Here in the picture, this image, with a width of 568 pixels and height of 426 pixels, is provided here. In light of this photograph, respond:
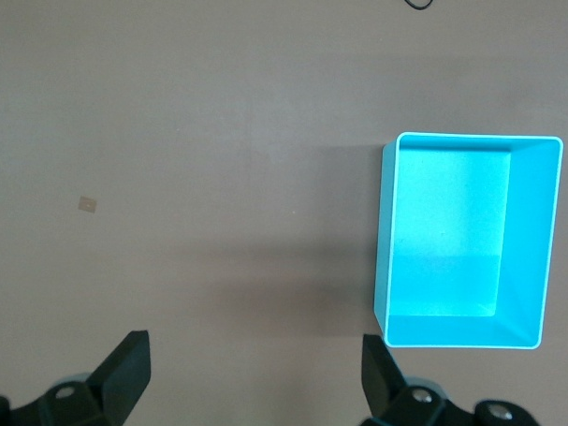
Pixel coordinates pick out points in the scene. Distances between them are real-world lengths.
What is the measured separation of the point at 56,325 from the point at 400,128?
2.268 ft

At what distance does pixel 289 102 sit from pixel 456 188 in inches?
12.53

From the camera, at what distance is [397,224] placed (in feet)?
2.041

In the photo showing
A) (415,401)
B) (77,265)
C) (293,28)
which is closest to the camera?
(415,401)

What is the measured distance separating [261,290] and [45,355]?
1.340ft

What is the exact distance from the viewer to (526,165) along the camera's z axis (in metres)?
0.572

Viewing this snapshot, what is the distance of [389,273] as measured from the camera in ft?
1.759

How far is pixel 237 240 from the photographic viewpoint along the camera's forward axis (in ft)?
2.049

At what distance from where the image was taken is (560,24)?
1.933 ft

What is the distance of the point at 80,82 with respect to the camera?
1.939 ft

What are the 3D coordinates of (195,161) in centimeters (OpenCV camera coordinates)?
(-15.0, -8.7, 60.8)

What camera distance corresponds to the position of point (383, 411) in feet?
0.375

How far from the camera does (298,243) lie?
62.7 centimetres

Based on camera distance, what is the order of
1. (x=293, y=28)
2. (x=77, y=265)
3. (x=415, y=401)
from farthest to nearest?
1. (x=77, y=265)
2. (x=293, y=28)
3. (x=415, y=401)

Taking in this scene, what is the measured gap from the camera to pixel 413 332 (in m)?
0.588

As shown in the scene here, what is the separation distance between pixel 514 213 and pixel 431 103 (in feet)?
0.756

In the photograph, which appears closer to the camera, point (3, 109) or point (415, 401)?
point (415, 401)

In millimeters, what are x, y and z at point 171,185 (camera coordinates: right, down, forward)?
(-190, -46, 613)

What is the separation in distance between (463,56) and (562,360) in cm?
57.2

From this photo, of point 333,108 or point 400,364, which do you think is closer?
point 333,108

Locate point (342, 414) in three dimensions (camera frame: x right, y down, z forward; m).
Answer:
(0.107, 0.371, 0.665)

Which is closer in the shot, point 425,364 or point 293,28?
point 293,28

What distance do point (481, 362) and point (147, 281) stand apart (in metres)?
0.618
